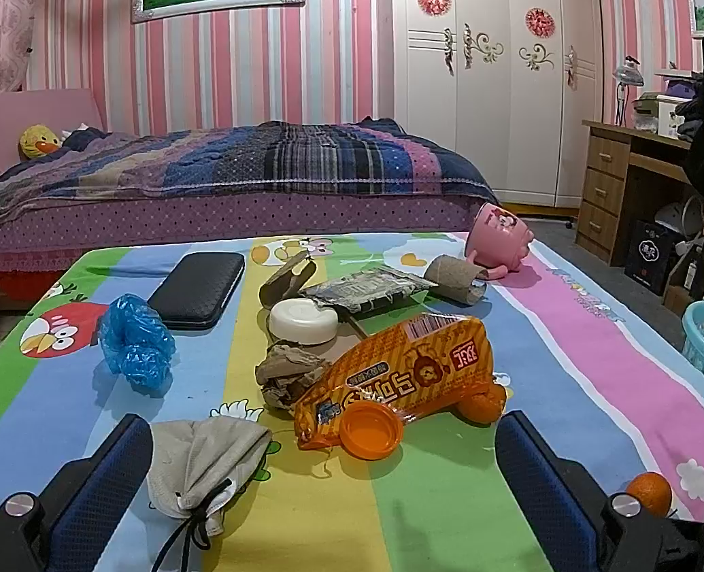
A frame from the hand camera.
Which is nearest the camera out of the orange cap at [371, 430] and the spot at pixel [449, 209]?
The orange cap at [371, 430].

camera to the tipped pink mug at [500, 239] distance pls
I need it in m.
0.489 meters.

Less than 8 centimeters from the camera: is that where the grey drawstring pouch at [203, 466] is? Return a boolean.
False

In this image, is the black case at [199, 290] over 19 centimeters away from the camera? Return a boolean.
True

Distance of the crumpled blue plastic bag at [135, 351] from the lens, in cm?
28.3 centimeters.

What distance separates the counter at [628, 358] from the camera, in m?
0.339 meters.

